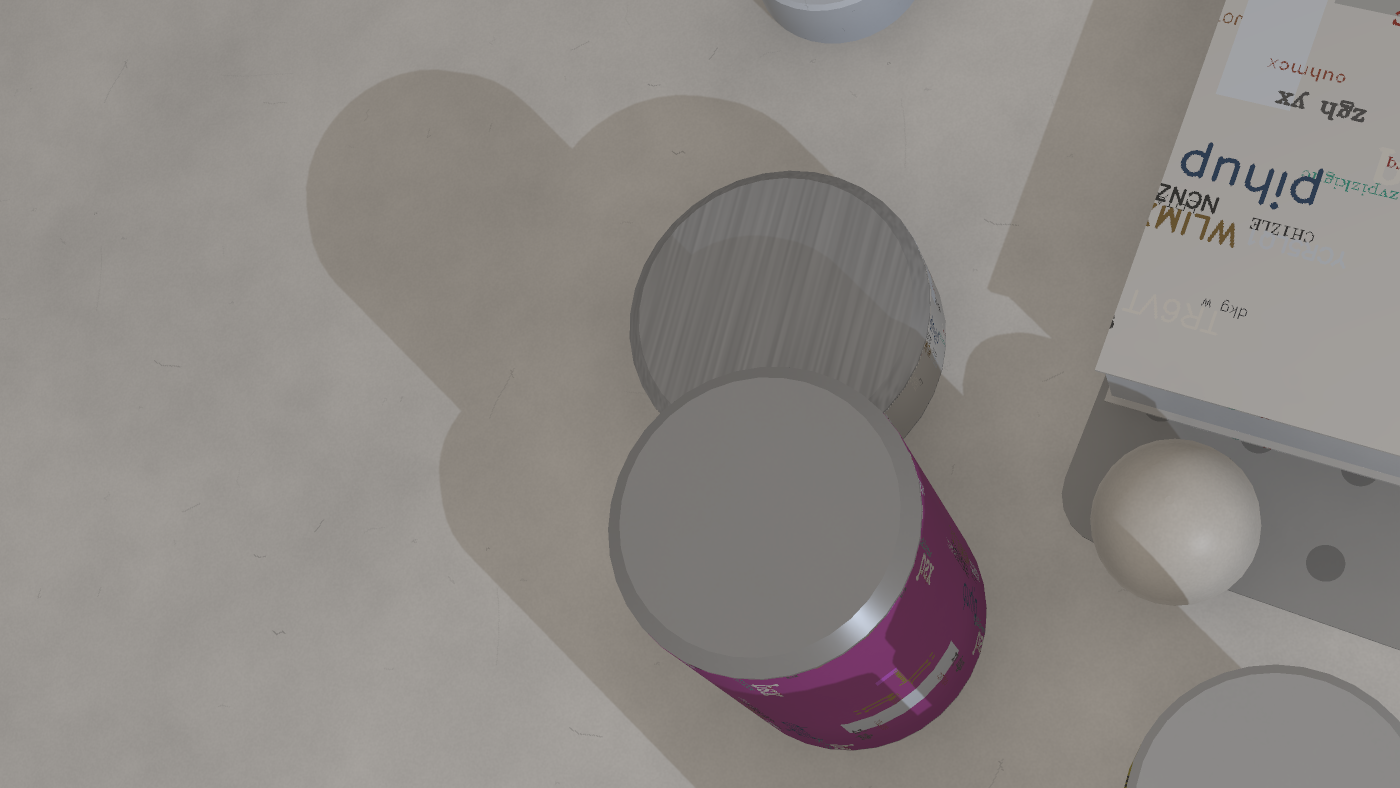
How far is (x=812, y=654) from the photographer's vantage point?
0.47 m

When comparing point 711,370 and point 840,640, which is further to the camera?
point 711,370

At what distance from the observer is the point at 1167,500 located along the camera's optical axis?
0.53 meters

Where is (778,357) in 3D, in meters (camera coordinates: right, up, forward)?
(0.021, 0.010, 0.578)

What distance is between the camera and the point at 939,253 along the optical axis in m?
0.61

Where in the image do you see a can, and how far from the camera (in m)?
(791, 294), 0.583 m

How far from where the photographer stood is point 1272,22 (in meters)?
0.58

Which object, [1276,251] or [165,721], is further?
[165,721]

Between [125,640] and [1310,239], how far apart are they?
363 mm

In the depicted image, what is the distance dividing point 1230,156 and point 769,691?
0.20 metres

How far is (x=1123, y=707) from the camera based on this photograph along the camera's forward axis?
55.9 centimetres

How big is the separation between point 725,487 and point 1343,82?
21.0 cm

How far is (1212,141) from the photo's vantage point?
0.57 metres

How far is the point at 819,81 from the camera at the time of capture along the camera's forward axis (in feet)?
2.10

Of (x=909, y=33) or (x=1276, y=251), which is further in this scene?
(x=909, y=33)

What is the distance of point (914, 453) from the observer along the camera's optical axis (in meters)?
0.60

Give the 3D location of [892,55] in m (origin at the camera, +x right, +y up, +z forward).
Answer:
(0.057, 0.101, 0.637)
